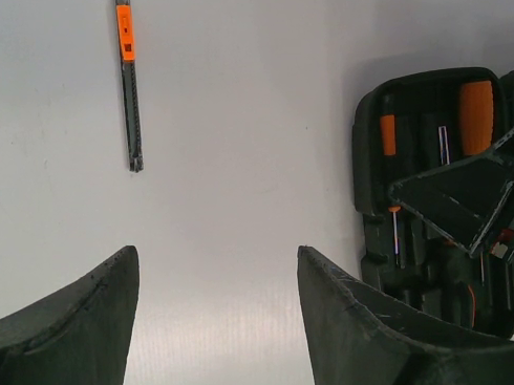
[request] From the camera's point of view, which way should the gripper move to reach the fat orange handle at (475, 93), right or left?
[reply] Right
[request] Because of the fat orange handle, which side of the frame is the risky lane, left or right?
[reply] Right
